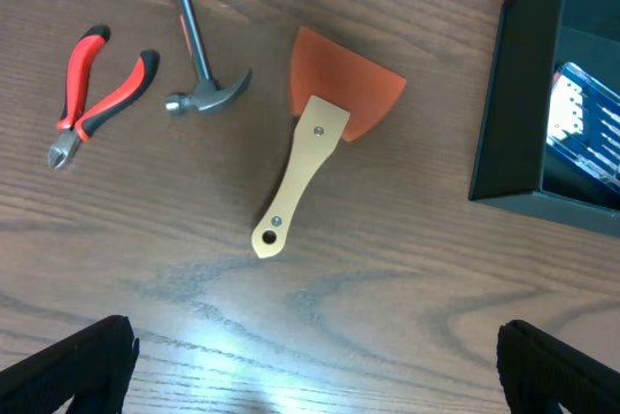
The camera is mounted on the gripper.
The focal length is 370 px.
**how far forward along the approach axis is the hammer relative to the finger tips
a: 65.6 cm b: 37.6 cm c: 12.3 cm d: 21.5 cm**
d

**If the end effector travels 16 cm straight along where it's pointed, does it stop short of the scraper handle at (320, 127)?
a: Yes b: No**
a

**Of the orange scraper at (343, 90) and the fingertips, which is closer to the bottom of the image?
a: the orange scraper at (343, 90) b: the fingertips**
b

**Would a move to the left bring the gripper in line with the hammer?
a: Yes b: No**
a

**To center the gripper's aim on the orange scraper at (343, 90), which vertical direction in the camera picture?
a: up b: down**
a

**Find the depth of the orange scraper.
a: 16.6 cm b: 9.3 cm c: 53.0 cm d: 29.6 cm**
d

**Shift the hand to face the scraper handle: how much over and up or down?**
0.3 cm right, 0.2 cm up

